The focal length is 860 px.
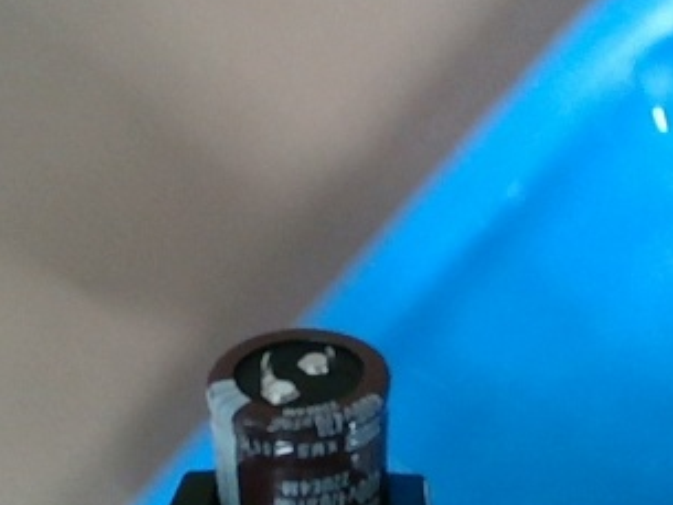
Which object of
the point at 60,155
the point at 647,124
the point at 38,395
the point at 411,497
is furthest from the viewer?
the point at 38,395

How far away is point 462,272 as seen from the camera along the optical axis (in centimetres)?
22.2

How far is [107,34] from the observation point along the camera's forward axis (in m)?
0.214

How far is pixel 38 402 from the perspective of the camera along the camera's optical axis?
0.253 meters

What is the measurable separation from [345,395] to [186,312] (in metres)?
0.109

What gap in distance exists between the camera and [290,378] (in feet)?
0.470

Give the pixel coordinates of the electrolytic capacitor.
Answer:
(301,479)

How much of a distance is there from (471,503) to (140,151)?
136mm

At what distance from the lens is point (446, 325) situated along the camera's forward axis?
228 millimetres

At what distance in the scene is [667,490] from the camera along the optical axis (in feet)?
0.787

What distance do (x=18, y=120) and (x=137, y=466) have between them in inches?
4.22

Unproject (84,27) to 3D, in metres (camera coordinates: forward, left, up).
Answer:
(0.213, 0.063, 0.056)

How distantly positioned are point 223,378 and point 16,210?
11.5cm

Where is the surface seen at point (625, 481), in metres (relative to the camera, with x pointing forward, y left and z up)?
(0.240, -0.081, -0.065)

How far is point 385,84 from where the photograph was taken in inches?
8.36

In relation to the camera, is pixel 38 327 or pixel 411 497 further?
pixel 38 327

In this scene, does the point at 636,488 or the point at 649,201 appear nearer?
the point at 649,201

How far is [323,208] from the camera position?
0.738 feet
